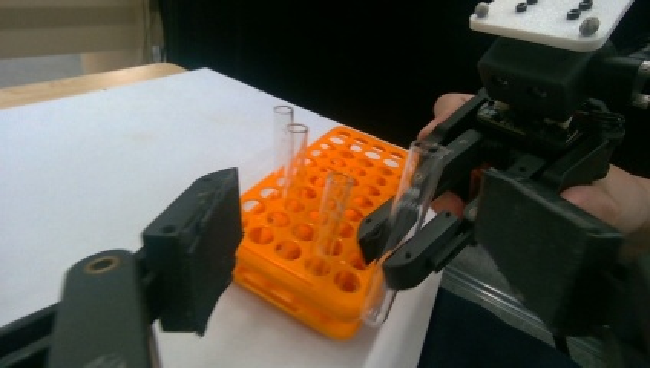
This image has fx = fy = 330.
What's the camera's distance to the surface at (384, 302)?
16 centimetres
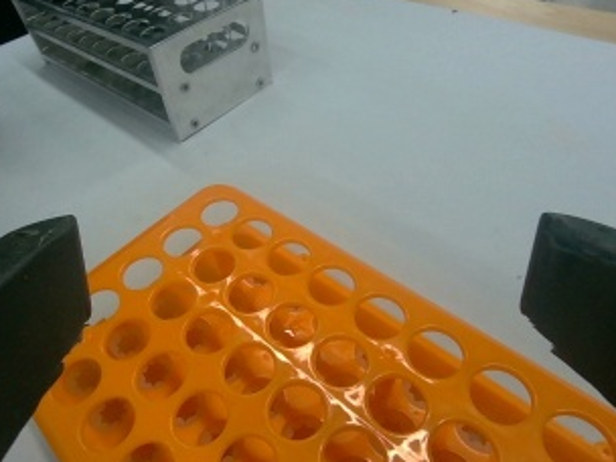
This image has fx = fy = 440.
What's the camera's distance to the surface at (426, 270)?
23 centimetres
